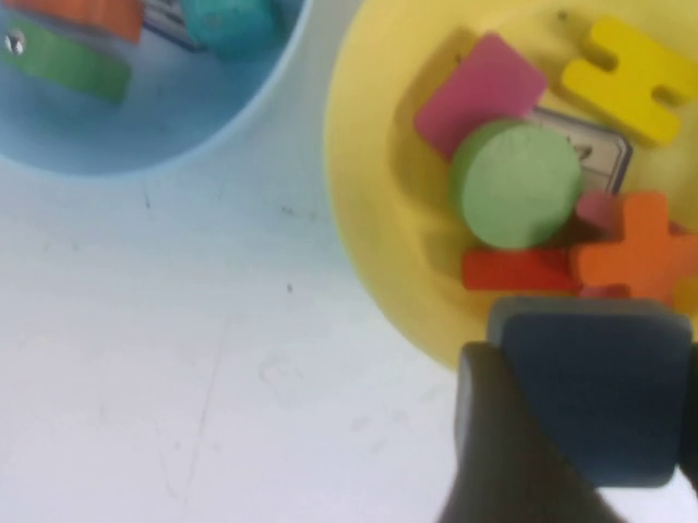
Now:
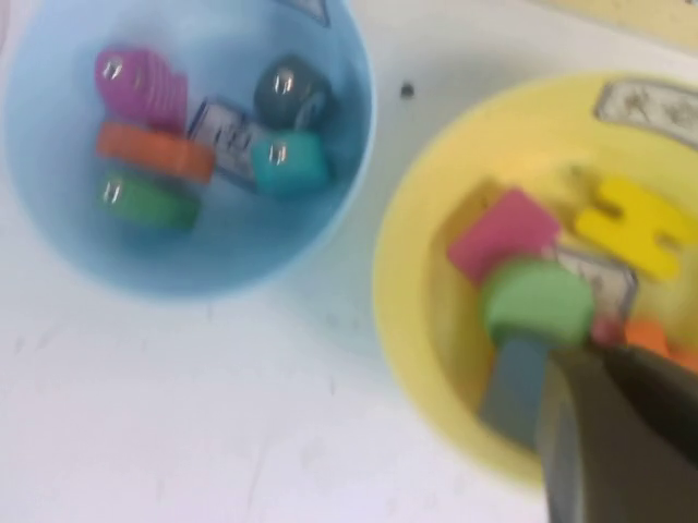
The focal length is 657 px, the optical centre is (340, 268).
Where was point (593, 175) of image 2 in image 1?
[583, 18]
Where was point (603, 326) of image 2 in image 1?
[591, 200]
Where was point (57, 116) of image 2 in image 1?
out of view
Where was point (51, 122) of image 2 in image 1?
out of view
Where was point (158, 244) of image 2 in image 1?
[82, 115]
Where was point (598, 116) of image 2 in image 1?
out of view
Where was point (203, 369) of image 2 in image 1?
[143, 260]
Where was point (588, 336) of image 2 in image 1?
[573, 213]
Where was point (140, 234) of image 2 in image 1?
[60, 104]
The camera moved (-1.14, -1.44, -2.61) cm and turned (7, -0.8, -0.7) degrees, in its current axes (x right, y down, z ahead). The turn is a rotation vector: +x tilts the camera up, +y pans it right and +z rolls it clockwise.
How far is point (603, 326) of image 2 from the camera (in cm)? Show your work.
In image 1: (591, 200)
Lens distortion: small
Corrected for the turn = (591, 200) rotated by (-7, 0.8, 0.7) degrees = (601, 283)
Shift in y = 283 - 326 = -43 px
Pixels from centre = 283 - 268 = 15 px
Depth = (focal length * move down - pixels from centre * move ahead) / shift = (657 * (-1.44) - 15 * (-2.61)) / (-43) = (-946.08 - (-39.15)) / (-43) = -906.93 / (-43) = 21.1 cm
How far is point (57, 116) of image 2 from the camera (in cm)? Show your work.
In image 1: out of view, so can't triangulate
Estimated depth ≈ 22.7 cm
